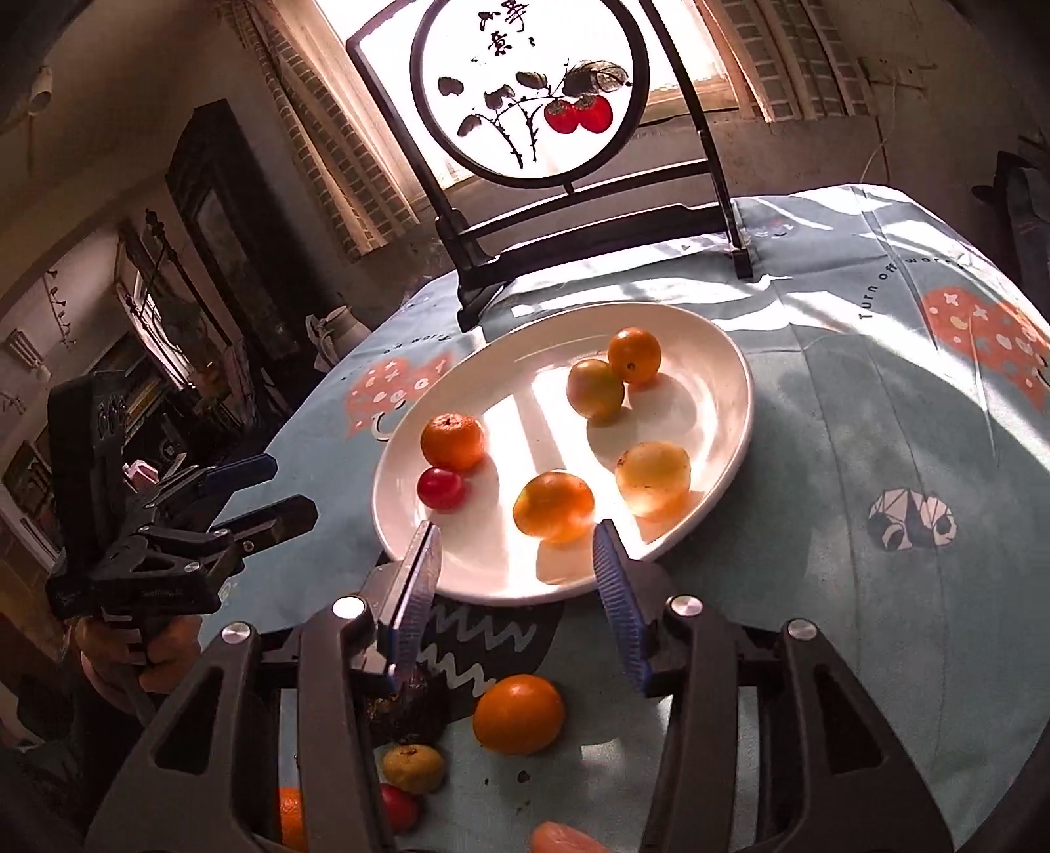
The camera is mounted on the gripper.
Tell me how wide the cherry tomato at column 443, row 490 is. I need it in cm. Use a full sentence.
The cherry tomato at column 443, row 490 is roughly 3.2 cm across.
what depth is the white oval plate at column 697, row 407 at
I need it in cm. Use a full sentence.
The white oval plate at column 697, row 407 appears at a camera distance of 23.2 cm.
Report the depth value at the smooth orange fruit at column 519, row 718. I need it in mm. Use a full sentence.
The camera sees the smooth orange fruit at column 519, row 718 at a depth of 125 mm.
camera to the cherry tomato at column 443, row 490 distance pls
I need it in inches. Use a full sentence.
The camera is separated from the cherry tomato at column 443, row 490 by 9.9 in.
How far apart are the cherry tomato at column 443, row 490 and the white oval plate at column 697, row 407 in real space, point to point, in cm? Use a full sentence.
A straight line from the cherry tomato at column 443, row 490 to the white oval plate at column 697, row 407 would be 16.8 cm long.
